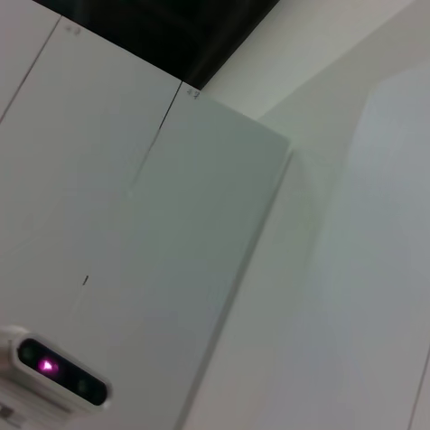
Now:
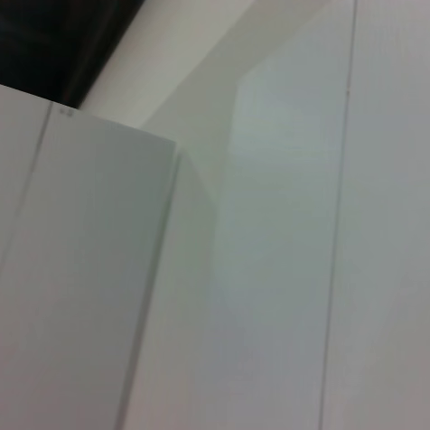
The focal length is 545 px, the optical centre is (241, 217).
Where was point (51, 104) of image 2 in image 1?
[180, 83]
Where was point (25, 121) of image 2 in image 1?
[155, 95]
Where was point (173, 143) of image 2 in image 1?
[288, 140]
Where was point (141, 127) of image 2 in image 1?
[257, 120]
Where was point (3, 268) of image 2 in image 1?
[109, 228]
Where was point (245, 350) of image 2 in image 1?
[324, 359]
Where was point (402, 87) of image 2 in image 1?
out of view
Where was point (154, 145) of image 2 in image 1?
[268, 139]
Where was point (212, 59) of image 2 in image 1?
[345, 64]
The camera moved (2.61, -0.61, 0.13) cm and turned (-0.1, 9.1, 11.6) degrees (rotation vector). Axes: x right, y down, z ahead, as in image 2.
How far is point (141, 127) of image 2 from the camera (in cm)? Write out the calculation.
Same point in image 1: (257, 120)
Lens distortion: small
Without the rotation = (257, 120) rotated by (0.1, -9.1, -11.6) degrees = (150, 126)
Shift in x = 150 - 141 = 9 px, too small to triangulate
Depth ≈ 156.1 cm
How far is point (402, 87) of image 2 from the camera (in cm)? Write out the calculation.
Same point in image 1: out of view, so can't triangulate
Depth ≈ 60.2 cm
